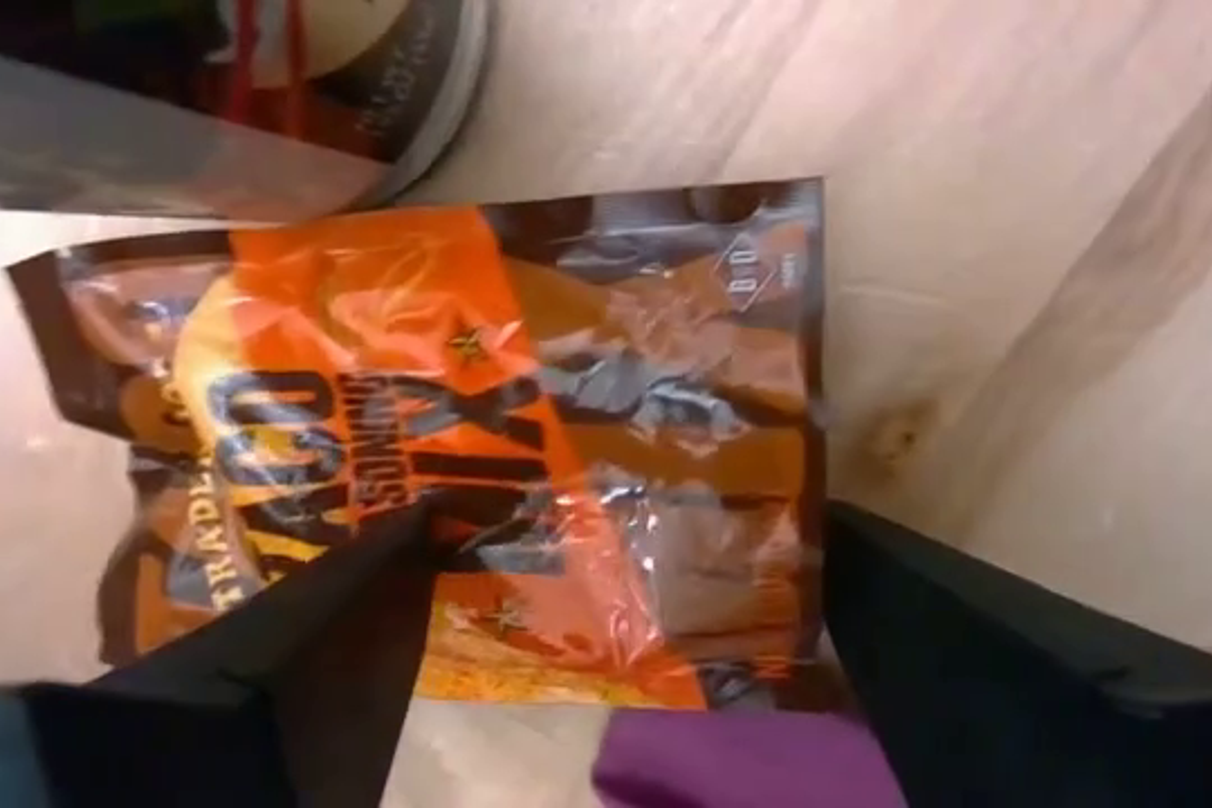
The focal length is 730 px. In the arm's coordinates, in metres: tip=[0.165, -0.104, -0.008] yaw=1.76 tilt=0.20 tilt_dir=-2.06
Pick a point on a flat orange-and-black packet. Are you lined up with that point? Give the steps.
Flat orange-and-black packet: at (472, 427)
Where the gripper would land: (611, 537)
Offset right in the picture ~ -0.019 m
Offset up in the picture ~ 0.019 m
Picture right, in the arm's axes = (cos(yaw), sin(yaw)) = (cos(1.76), sin(1.76)) = (-0.188, 0.982)
Picture up, in the arm's axes = (-sin(yaw), cos(yaw)) = (-0.982, -0.188)
Move = offset right * picture right + offset up * picture up = -0.019 * (-0.188, 0.982) + 0.019 * (-0.982, -0.188) = (-0.015, -0.022) m
New position = tip + move = (0.165, -0.104) + (-0.015, -0.022) = (0.150, -0.126) m
Length of the move = sqrt((-0.015)**2 + (-0.022)**2) = 0.027 m
Lined up (within 0.02 m)? 0.027 >= 0.02, so no
